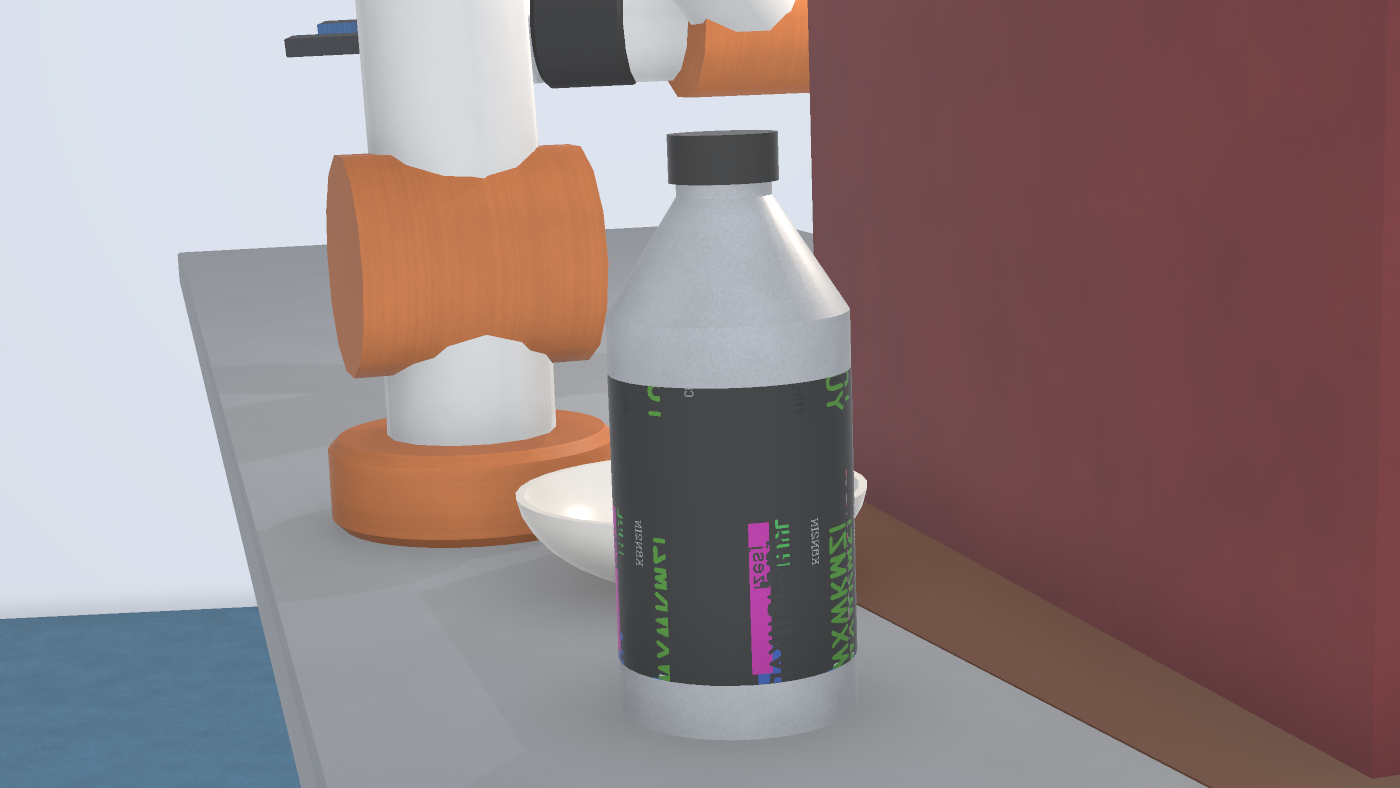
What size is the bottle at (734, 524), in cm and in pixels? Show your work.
Real size ≈ 16.1 cm
Edges: (721, 131), (742, 739)
Apparent size = √((742 − 721)² + (739 − 131)²) = 608 px
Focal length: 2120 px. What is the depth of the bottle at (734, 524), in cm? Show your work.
Distance = focal length × real size ÷ apparent size = 2120 × 16.1 ÷ 608 = 56.1 cm
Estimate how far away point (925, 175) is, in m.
0.760
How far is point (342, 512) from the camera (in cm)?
81.3
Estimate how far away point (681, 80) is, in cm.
113.6
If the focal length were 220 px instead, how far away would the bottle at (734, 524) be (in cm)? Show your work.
Distance = focal length × real size ÷ apparent size = 220 × 16.1 ÷ 608 = 5.8 cm
